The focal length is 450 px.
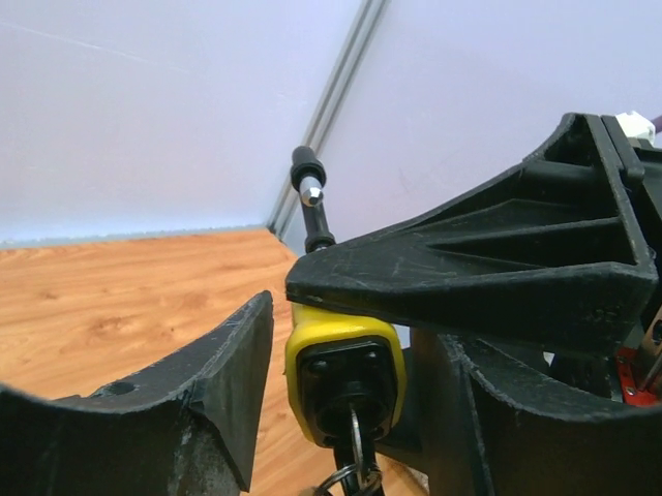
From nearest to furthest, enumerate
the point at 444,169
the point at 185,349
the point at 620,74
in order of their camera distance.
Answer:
the point at 185,349
the point at 620,74
the point at 444,169

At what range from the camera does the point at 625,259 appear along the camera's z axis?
0.299 feet

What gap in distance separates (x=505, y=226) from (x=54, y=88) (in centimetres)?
53.0

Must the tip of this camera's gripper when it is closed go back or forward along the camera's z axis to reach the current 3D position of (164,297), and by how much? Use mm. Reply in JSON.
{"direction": "forward", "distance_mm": 412}

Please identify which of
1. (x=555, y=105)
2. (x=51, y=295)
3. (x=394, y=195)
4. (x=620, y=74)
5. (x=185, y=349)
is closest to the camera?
(x=185, y=349)

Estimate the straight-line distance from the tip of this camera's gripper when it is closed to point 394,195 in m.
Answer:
0.61

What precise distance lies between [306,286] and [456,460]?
0.05 meters

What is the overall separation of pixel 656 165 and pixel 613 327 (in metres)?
0.09

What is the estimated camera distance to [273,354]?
1.815 ft

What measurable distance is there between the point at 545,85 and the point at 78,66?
572 mm

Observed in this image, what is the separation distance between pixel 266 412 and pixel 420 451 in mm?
371

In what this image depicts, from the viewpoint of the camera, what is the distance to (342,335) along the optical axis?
10.7 centimetres

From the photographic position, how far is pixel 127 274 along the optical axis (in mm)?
569

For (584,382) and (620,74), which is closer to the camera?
(584,382)

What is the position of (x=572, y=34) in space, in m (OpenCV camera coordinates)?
(0.313, -0.277, 0.565)

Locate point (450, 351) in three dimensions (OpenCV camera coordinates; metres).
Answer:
(0.026, 0.022, 0.095)

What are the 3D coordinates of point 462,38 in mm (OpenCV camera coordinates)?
(195, -309, 652)

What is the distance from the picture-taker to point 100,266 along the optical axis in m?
0.56

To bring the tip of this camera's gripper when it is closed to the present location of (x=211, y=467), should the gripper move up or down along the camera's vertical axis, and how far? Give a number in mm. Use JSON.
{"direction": "down", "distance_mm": 18}

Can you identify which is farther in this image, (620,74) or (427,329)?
(620,74)

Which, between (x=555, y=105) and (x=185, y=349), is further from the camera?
(x=555, y=105)

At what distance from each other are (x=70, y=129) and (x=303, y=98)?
0.37 metres

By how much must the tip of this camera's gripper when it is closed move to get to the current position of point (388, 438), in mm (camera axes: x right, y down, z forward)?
(13, 39, -15)

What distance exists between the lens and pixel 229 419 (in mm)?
86

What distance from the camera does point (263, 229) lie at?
827 millimetres

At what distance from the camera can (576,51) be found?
0.56 m

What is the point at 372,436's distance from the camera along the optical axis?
4.41 inches
